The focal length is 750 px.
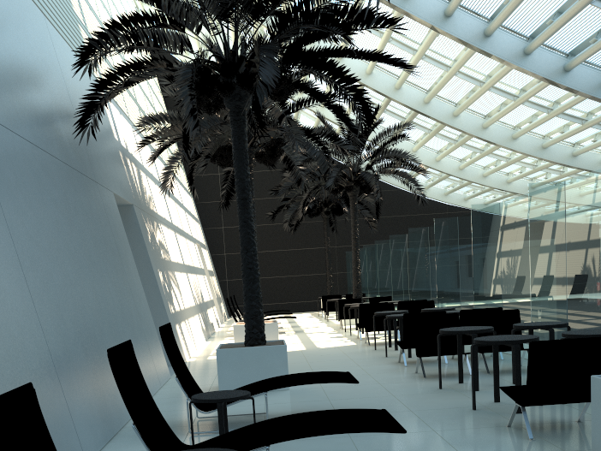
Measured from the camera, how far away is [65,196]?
361 inches

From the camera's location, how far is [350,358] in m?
14.0

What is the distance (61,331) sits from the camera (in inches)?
277

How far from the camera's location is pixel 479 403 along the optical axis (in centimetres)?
839

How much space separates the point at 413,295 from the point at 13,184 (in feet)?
43.7

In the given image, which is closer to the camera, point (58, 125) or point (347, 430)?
point (347, 430)

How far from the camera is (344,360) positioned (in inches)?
538

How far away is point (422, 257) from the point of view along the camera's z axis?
19129 millimetres

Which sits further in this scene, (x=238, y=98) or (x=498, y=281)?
(x=498, y=281)

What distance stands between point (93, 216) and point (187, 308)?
848cm

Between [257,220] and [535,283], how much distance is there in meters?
25.7

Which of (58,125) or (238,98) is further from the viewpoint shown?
(238,98)

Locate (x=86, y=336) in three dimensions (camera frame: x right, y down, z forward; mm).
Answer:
(-2311, 1183, 7938)

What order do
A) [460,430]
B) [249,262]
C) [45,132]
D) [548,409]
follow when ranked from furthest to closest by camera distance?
[249,262], [45,132], [548,409], [460,430]

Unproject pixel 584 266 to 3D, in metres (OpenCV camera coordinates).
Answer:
(3.73, 0.55, 10.04)

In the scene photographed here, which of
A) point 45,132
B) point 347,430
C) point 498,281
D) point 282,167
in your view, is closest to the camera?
point 347,430

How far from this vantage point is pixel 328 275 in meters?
32.6

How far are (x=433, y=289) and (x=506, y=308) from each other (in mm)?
5582

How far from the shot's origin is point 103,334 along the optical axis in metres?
8.72

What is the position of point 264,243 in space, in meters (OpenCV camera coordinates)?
(-1.72, 0.86, 35.67)

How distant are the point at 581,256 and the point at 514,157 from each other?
17.2m

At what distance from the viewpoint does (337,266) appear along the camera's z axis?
117 ft

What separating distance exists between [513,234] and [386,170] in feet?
39.1
